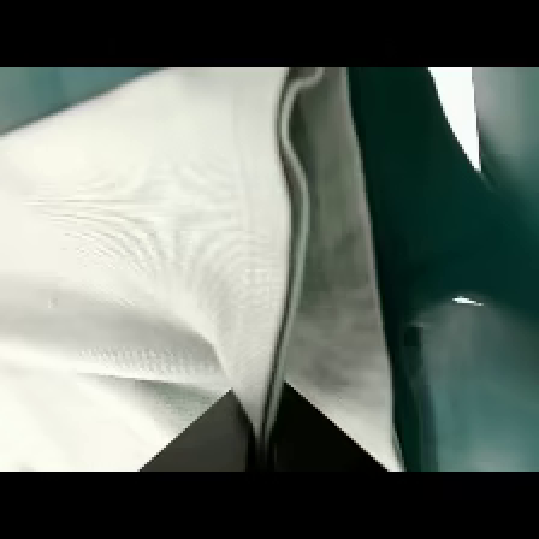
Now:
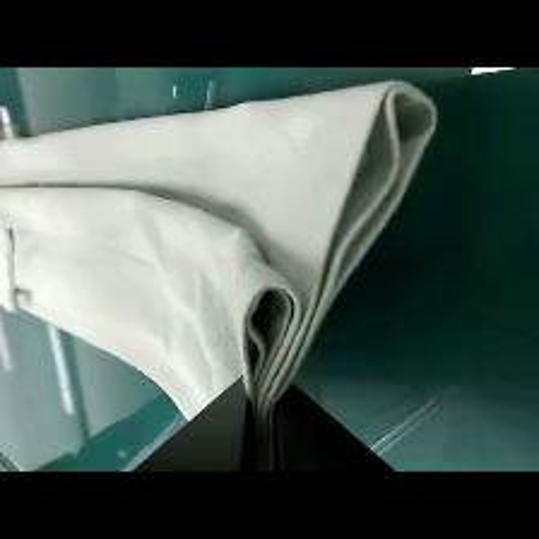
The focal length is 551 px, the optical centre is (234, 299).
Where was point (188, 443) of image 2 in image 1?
on the gripper
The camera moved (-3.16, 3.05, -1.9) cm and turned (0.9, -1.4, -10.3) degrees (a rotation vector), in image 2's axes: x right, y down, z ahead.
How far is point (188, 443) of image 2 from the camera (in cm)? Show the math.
Match in image 1: it moves with the camera, so can't triangulate
Depth by eye ≈ 11.7 cm
